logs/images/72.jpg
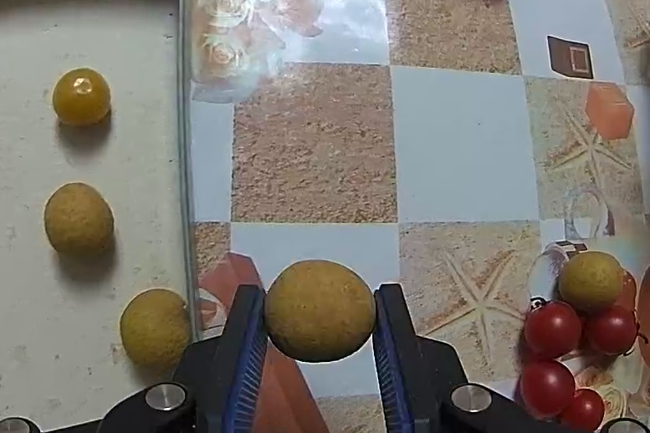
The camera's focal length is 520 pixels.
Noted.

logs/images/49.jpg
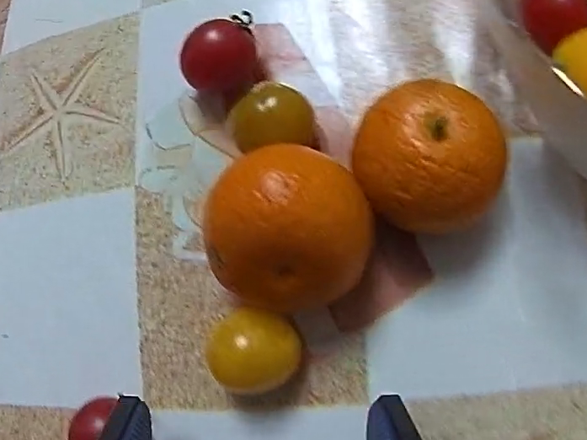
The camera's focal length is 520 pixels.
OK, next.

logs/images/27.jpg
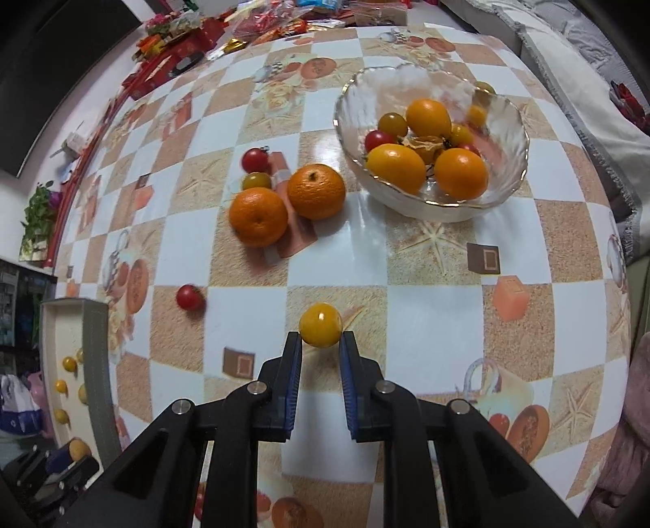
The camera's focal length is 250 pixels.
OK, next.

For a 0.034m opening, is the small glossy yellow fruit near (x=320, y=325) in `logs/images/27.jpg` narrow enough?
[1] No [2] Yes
[2]
